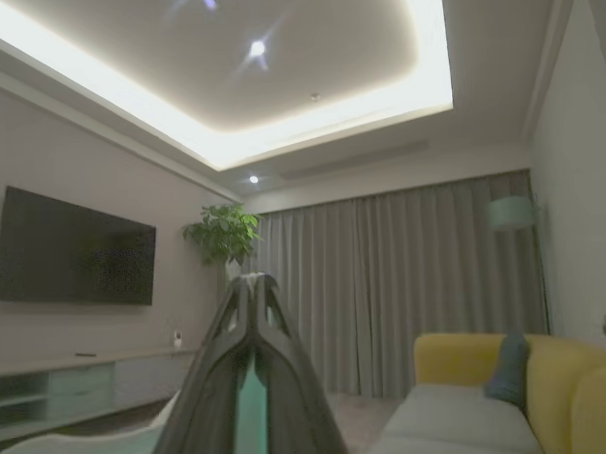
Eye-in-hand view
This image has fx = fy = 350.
Q1. Is the surface at (539, 107) located more distant from the camera compared to the surface at (211, 196)?
A1. No

Q2. For this image, determine the depth of the surface at (197, 259). Use m. A rough figure will do.
A2. 3.5 m

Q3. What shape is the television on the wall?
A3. The television is a flat rectangle.

Q4. Looking at this photo, what's the depth of the television at (74, 247) (m)? A rough figure will do.
A4. 2.2 m

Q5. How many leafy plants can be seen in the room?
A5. There is one leafy plant.

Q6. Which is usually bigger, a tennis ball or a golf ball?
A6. A tennis ball is usually bigger than a golf ball.

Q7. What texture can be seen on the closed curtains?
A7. Vertical folds

